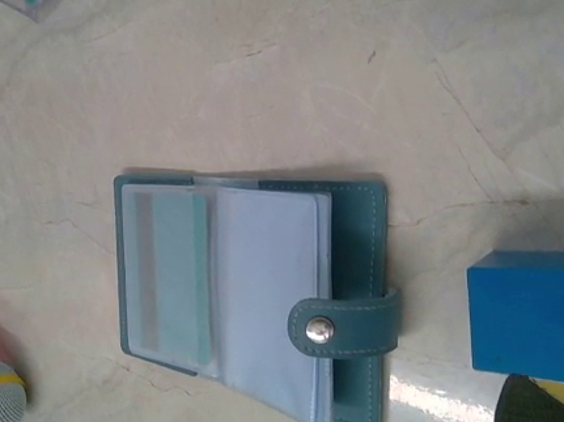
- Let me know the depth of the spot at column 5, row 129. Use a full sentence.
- In this image, the depth of the spot at column 5, row 129 is roughly 35.5 centimetres.
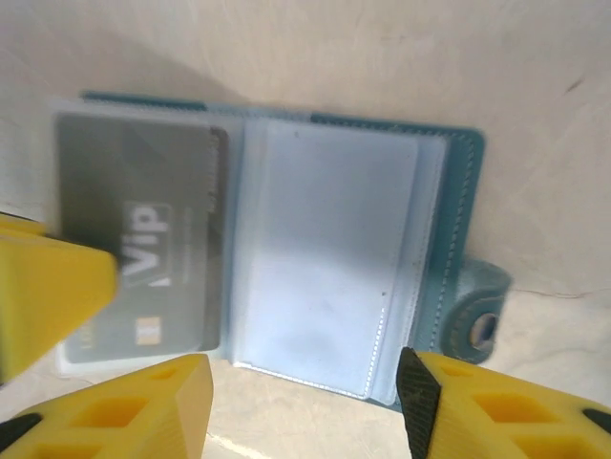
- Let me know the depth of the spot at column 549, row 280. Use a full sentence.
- In this image, the depth of the spot at column 549, row 280 is roughly 12.1 centimetres.
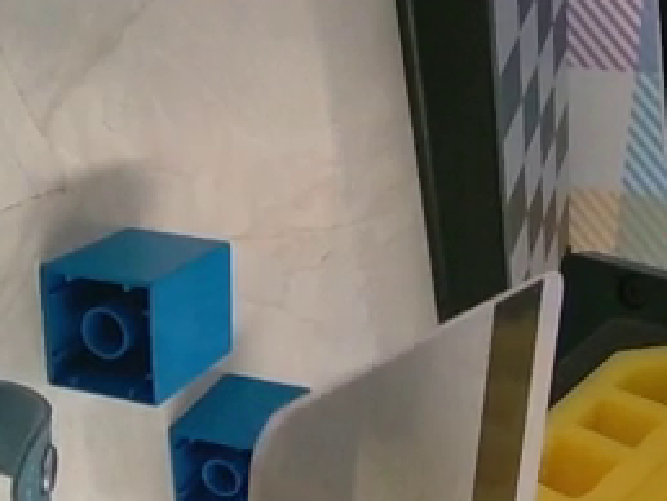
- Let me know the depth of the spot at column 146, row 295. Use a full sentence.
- In this image, the depth of the spot at column 146, row 295 is roughly 24.2 centimetres.
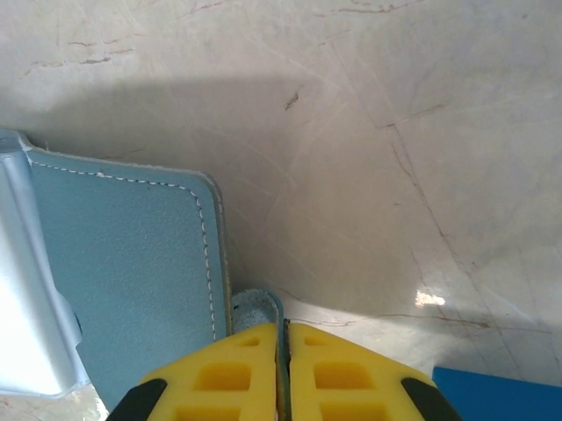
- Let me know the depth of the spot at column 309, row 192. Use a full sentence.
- In this image, the depth of the spot at column 309, row 192 is roughly 9.0 centimetres.
